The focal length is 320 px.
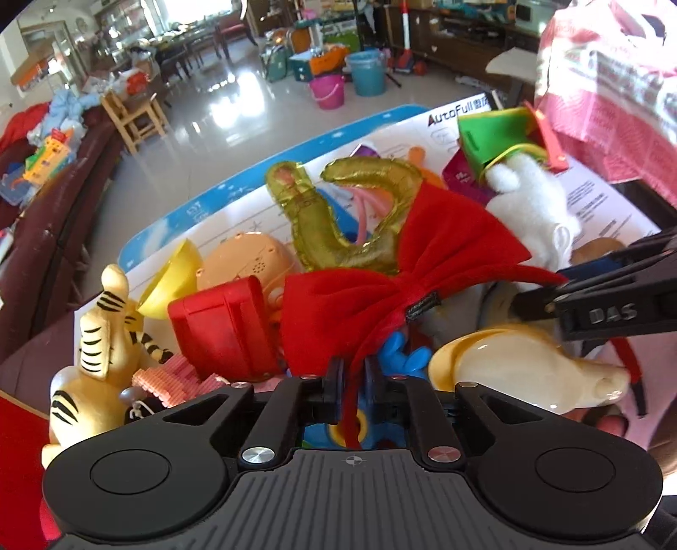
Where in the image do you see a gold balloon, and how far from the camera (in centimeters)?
(315, 224), 21.7 centimeters

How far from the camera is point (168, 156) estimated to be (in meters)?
1.649

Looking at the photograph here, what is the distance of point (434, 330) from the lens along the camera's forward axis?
0.640 feet

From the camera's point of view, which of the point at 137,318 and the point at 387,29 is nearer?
the point at 137,318

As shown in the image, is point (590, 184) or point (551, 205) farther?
point (590, 184)

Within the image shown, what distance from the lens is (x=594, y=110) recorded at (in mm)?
273

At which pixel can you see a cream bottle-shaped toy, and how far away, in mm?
[521, 368], 114 mm

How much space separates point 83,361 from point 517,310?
31.0 centimetres

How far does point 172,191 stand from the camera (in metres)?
1.366

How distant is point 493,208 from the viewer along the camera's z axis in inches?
8.93

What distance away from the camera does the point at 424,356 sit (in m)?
0.157

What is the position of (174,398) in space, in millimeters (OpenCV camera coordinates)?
(-121, 76, 182)

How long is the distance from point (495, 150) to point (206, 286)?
0.286 meters

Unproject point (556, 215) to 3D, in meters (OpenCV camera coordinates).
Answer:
(0.157, -0.055, 0.203)

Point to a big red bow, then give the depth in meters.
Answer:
(402,288), 0.162 meters

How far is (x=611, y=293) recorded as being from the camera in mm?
83

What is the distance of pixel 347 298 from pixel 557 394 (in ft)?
0.354

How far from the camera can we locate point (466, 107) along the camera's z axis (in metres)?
0.412

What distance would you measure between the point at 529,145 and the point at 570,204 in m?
0.134

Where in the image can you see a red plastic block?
(224, 326)

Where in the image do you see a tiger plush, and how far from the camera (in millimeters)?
(102,351), 191 millimeters

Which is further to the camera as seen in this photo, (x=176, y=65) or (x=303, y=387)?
(x=176, y=65)
